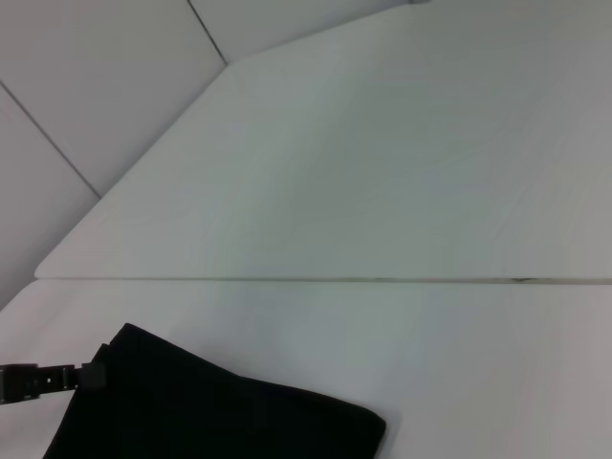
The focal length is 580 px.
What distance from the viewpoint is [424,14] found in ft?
2.89

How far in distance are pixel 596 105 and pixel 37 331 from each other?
64.1 centimetres

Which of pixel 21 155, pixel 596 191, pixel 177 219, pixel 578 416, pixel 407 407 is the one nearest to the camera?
pixel 578 416

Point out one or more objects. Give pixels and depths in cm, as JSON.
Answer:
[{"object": "shirt", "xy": [211, 417], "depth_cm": 43.5}]

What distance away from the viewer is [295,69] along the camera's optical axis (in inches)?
38.21

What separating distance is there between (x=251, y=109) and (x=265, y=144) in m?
0.16

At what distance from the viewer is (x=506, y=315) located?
0.39m

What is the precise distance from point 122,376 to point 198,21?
2.653 feet

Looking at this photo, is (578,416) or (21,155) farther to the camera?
(21,155)

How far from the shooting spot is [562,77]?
1.871 ft

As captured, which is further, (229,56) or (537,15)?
(229,56)

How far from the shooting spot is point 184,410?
45.1cm

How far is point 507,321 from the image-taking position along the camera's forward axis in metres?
0.38

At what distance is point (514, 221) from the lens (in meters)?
0.45

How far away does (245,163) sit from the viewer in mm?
777

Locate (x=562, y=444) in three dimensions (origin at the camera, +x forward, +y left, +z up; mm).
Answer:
(306, -131, -111)

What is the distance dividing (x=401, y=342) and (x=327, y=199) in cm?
23.1

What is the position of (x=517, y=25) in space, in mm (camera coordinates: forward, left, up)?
(703, -247, 248)
